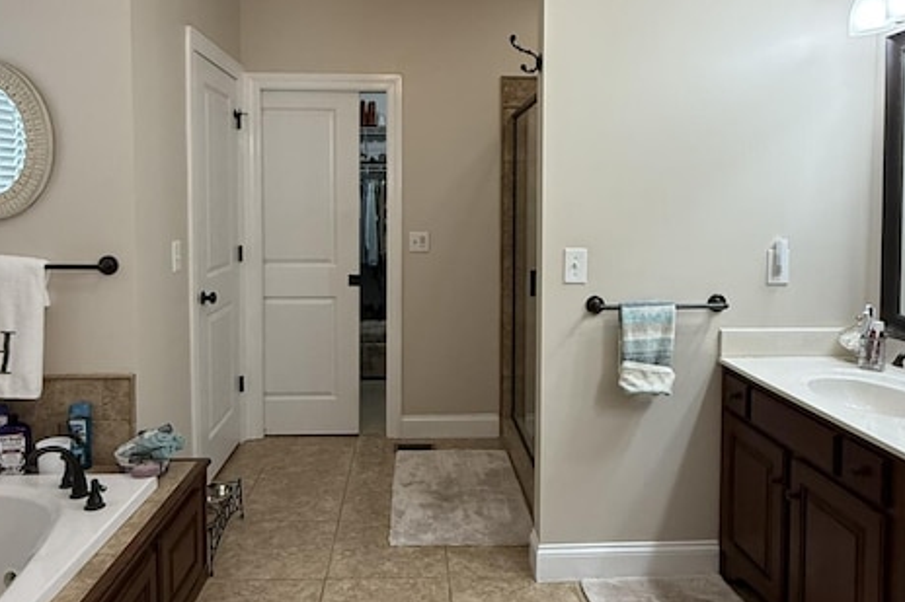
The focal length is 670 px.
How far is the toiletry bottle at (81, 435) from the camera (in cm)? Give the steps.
Edges: (84, 401), (84, 468)
Physical size ≈ 22.6 cm
Size in the image = 468 − 401 = 67 px
Depth = focal length × physical size / size in the image = 670 × 22.6 / 67 = 226.0 cm
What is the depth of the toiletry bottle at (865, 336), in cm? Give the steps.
Edges: (867, 303), (863, 368)
Physical size ≈ 22.2 cm
Size in the image = √((867 − 863)² + (368 − 303)²) = 65 px
Depth = focal length × physical size / size in the image = 670 × 22.2 / 65 = 228.8 cm
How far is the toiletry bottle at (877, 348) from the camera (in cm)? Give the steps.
Edges: (877, 319), (874, 371)
Physical size ≈ 17.8 cm
Size in the image = √((877 − 874)² + (371 − 319)²) = 52 px
Depth = focal length × physical size / size in the image = 670 × 17.8 / 52 = 229.3 cm
